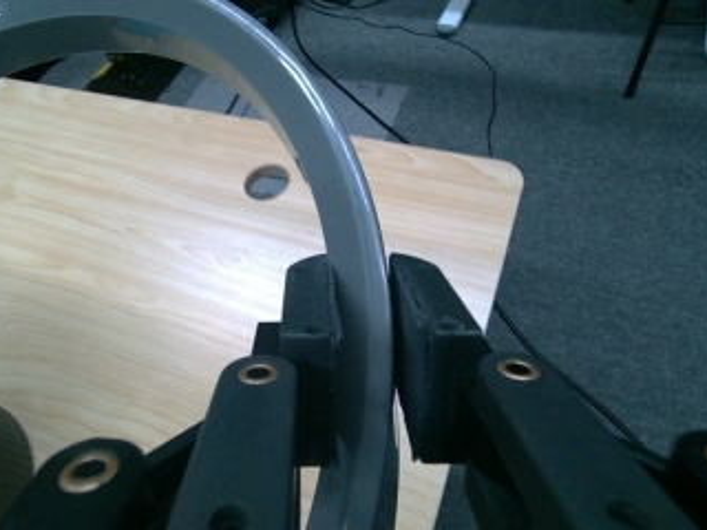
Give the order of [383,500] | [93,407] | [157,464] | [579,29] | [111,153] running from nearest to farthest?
[157,464] < [383,500] < [93,407] < [111,153] < [579,29]

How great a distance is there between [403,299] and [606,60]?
1.718 m

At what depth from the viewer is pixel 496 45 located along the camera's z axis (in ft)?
5.236

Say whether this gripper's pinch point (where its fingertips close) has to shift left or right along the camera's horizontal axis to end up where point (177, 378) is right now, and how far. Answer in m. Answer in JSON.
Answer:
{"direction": "left", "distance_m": 0.152}

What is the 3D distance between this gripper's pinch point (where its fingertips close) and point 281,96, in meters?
0.053

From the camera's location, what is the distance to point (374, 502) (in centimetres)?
8.2

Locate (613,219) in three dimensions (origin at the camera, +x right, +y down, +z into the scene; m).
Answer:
(0.630, -0.110, 1.213)

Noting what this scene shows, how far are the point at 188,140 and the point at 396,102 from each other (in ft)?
3.481

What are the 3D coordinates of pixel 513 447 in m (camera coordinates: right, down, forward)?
(0.020, 0.022, 0.060)

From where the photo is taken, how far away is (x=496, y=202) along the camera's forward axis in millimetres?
465

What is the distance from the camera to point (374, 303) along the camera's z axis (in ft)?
0.306

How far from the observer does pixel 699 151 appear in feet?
4.247

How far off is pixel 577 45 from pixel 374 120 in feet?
2.260

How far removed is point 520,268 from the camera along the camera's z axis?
1.169m

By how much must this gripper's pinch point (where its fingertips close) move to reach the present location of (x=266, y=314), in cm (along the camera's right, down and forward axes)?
(-8.0, 3.6, 31.4)

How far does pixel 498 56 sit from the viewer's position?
1564mm

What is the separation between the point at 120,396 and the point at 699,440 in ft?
1.394

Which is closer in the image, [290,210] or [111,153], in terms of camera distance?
[290,210]

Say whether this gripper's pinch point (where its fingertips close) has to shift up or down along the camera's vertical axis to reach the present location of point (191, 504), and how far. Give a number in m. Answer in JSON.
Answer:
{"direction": "down", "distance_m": 0.016}

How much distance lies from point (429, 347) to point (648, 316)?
3.881 feet

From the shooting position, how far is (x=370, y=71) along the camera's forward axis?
5.234 ft

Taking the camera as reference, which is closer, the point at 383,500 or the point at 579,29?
the point at 383,500

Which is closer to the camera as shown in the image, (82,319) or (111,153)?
(82,319)

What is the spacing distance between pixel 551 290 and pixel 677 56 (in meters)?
0.912

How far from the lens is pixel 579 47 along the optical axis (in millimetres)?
1546

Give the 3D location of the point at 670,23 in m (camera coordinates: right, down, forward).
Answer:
(0.921, -0.707, 1.464)

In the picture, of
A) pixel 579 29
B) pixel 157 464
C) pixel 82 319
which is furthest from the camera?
pixel 579 29
